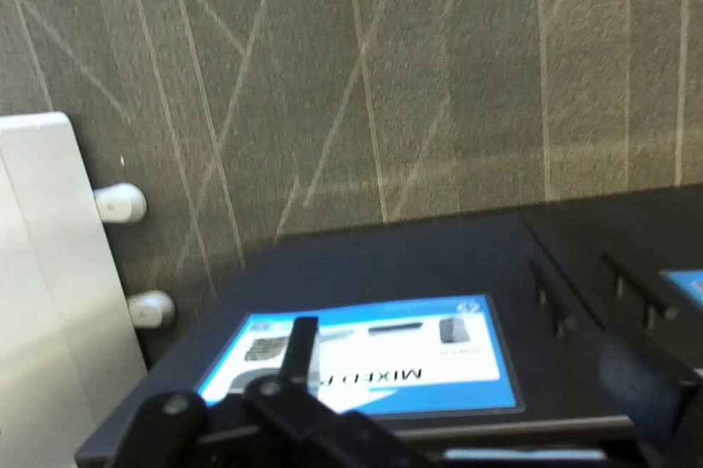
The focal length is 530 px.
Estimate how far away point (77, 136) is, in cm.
104.7
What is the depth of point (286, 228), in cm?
106.9
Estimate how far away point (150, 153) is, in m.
1.046
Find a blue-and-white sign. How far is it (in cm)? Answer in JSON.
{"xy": [404, 388], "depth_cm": 44.4}
